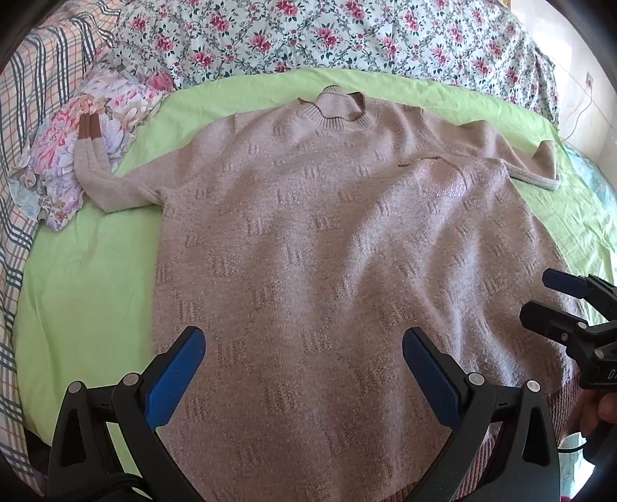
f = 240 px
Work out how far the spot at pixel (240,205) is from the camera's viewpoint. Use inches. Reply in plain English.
The depth is 9.1 inches.
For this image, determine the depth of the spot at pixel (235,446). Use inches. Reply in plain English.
The camera is 4.6 inches from the spot at pixel (235,446).
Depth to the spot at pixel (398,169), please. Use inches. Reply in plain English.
About 10.9 inches from the camera.
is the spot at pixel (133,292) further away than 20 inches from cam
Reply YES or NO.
NO
